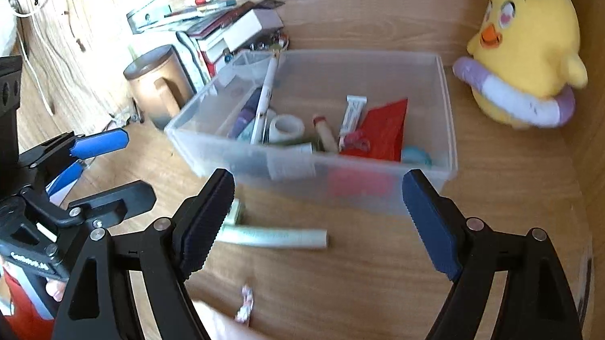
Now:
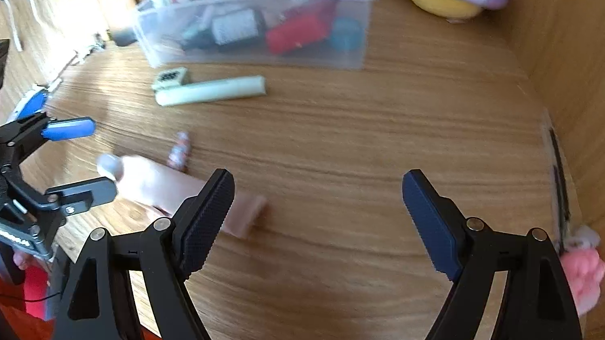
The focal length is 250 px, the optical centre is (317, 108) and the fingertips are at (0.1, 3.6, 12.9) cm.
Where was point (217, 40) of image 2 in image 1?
[270, 174]
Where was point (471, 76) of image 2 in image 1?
[528, 210]
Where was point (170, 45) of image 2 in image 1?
[216, 161]
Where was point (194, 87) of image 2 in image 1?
[251, 233]
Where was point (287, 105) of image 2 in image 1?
[349, 262]
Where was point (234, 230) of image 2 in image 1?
out of view
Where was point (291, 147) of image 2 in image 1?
[353, 308]
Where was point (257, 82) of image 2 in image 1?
[319, 237]
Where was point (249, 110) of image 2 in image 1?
[311, 264]
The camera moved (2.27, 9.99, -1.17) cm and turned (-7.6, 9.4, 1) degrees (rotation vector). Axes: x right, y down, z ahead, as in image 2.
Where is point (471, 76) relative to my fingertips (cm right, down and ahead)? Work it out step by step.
Same point in image 1: (528, 210)
Lens distortion: too large to triangulate
Depth ≈ 20.8 cm
Right of the camera ≈ 14.9 cm
Down from the camera ≈ -3.1 cm
From the fingertips = (right, down, depth) − fingertips = (14.9, -3.1, 20.8) − (0.1, 3.6, 12.9) = (14.8, -6.7, 7.9) cm
Between the fingers? no
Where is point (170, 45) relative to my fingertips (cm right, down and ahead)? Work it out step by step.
Same point in image 1: (216, 161)
Lens distortion: too large to triangulate
Depth ≈ 23.4 cm
Right of the camera ≈ -16.2 cm
Down from the camera ≈ -6.9 cm
From the fingertips = (right, down, depth) − fingertips = (-16.2, -6.9, 23.4) − (0.1, 3.6, 12.9) = (-16.3, -10.5, 10.5) cm
Between the fingers? no
